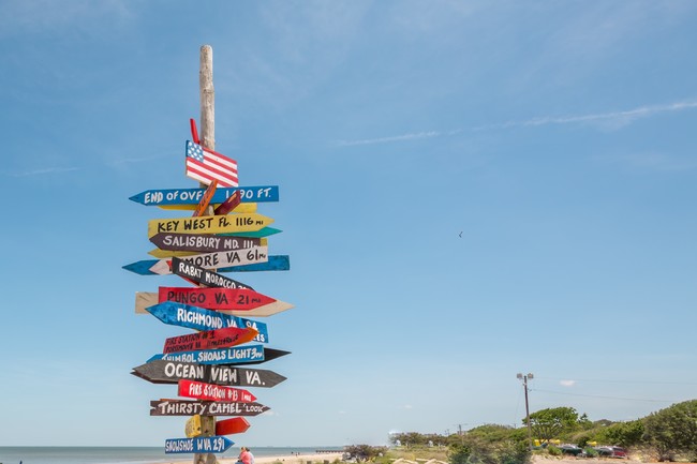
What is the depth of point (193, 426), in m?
9.125
